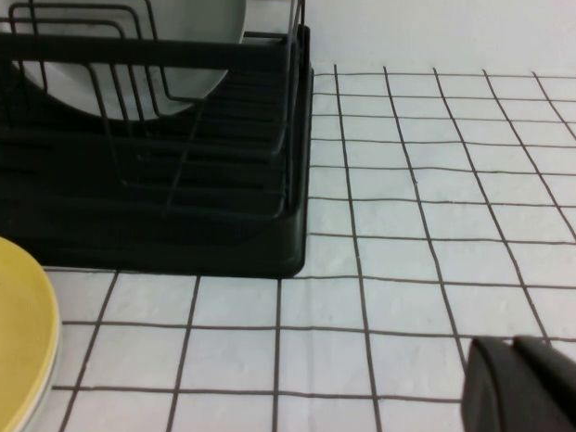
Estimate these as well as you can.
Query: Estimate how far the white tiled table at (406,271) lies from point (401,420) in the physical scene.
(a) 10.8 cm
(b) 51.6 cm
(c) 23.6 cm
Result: a
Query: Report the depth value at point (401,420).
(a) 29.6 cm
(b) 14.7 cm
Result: a
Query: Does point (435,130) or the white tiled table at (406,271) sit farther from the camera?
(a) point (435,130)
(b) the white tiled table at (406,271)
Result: a
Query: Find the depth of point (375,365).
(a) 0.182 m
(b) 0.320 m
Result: b
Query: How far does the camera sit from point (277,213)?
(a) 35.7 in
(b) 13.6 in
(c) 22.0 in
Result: b
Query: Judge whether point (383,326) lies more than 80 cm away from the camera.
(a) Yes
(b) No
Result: b
